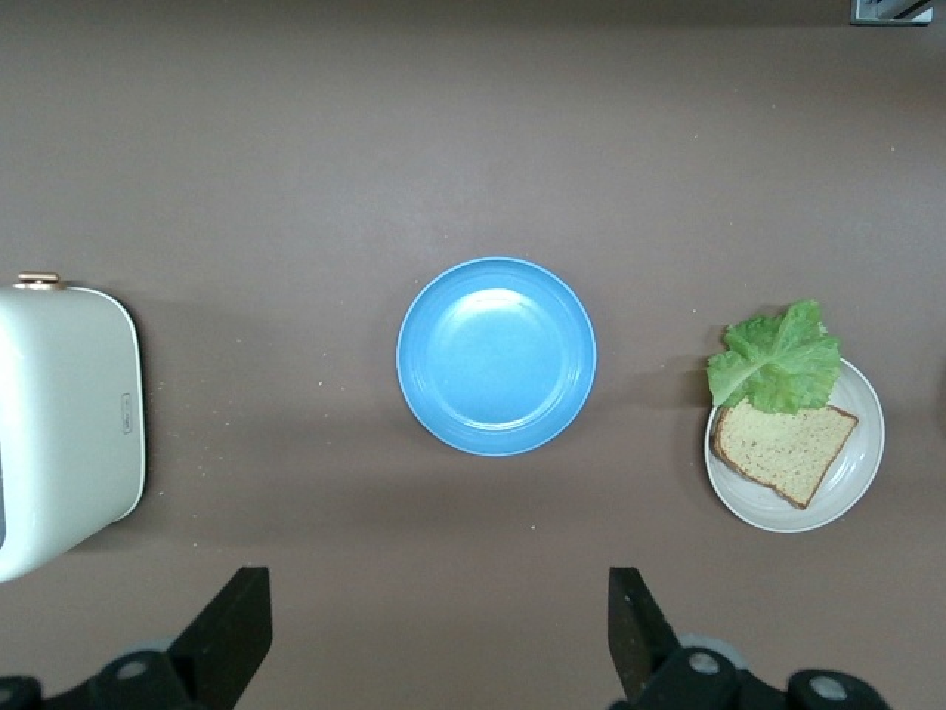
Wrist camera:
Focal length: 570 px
- The blue plate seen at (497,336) — how much sideways and how much up or down to line up?
- right 0.029 m, then up 0.051 m
- Which side would I find the white toaster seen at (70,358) on relative to my fingers, left or right?
- left
- Tell me the along-axis distance from the gripper's tips to the blue plate.
- 0.426 m
